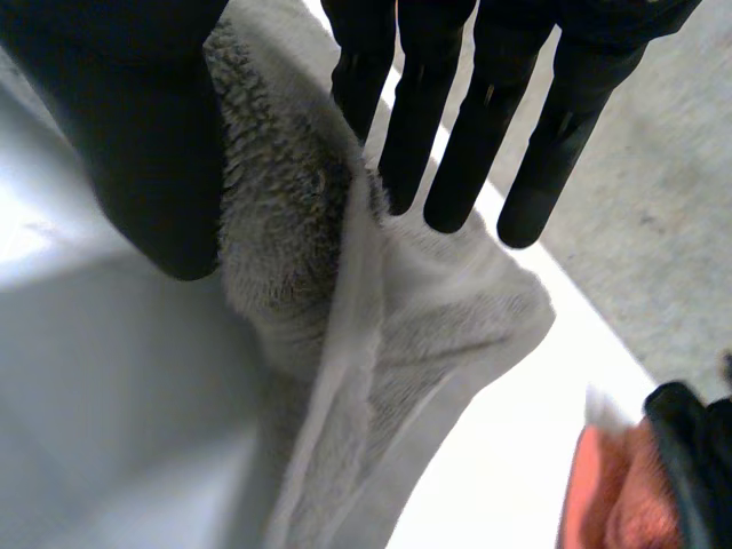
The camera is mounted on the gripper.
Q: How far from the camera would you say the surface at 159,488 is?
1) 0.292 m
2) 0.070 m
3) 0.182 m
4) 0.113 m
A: 4
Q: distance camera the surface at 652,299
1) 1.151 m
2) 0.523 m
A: 2
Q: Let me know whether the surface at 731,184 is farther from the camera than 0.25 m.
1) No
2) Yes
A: 2
